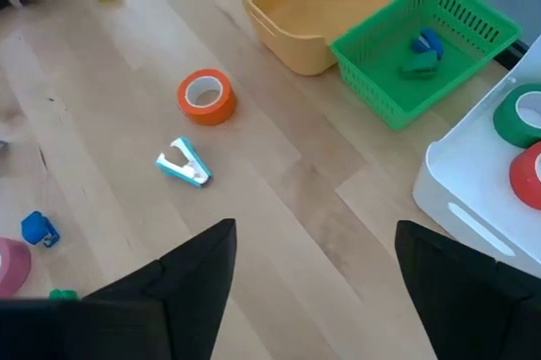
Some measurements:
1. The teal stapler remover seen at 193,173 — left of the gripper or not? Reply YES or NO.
YES
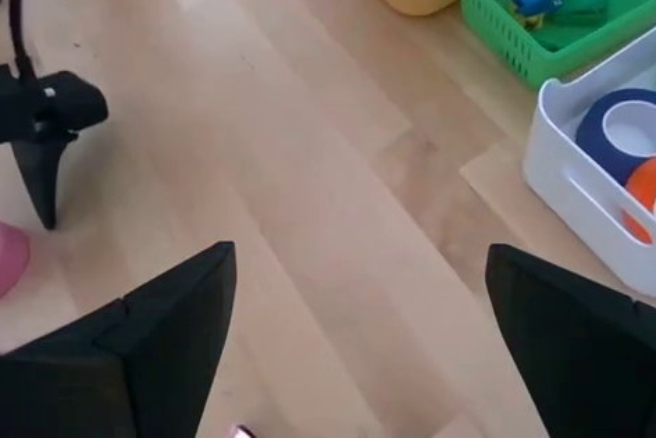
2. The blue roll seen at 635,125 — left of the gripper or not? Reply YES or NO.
NO
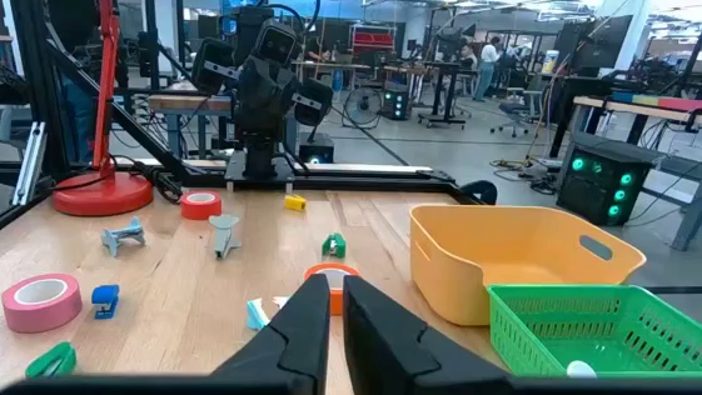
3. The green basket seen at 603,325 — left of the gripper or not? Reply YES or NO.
NO
